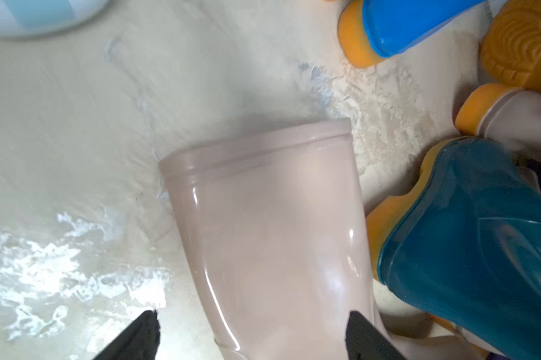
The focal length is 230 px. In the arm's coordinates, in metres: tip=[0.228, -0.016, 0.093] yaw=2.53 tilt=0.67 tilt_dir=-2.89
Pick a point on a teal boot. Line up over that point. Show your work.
Teal boot: pixel (478, 253)
Going straight down, the gripper lands at: (205, 272)
Gap right in the image ≈ 0.178 m
Gap up in the image ≈ 0.010 m
Image right, in the arm's axes = (cos(yaw), sin(yaw)) = (cos(2.53), sin(2.53)) = (-0.819, 0.574)
Image up, in the arm's axes = (-sin(yaw), cos(yaw)) = (-0.574, -0.819)
Move = gap right * image right + gap up * image up = 0.178 * (-0.819, 0.574) + 0.010 * (-0.574, -0.819) = (-0.152, 0.094) m
New position = tip + move = (0.228, -0.016) + (-0.152, 0.094) = (0.076, 0.078) m
Length of the move = sqrt((-0.152)^2 + 0.094^2) = 0.179 m
Lined up before the move (within 0.02 m)? 0.179 >= 0.02, so no
